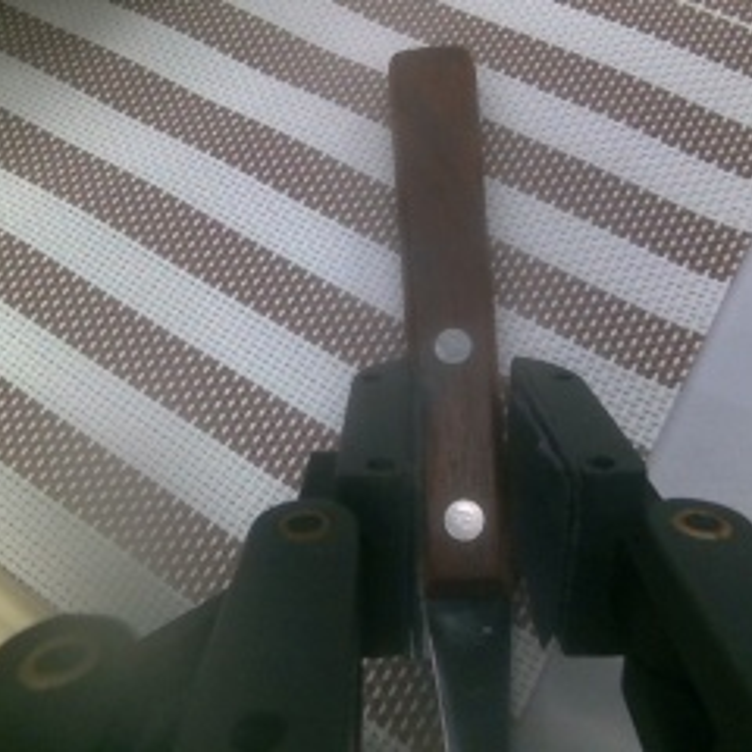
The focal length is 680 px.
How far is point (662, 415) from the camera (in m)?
0.11
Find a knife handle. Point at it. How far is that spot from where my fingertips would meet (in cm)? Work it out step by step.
Where the fingertips would meet: at (453, 415), depth ≈ 11.2 cm
Knife handle: at (430, 76), depth ≈ 10.3 cm
Ahead = object depth - fingertip depth = 10.3 - 11.2 = -0.9 cm
Right of the fingertips ≈ -0.4 cm
Down from the fingertips ≈ -5.2 cm
Straight-line distance = sqrt(ahead^2 + right^2 + down^2) = sqrt((-0.9)^2 + (-0.4)^2 + (-5.2)^2) = 5.3 cm
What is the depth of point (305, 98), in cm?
13.7
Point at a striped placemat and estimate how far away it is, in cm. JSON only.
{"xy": [70, 274], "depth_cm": 12.7}
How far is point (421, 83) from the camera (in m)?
0.10
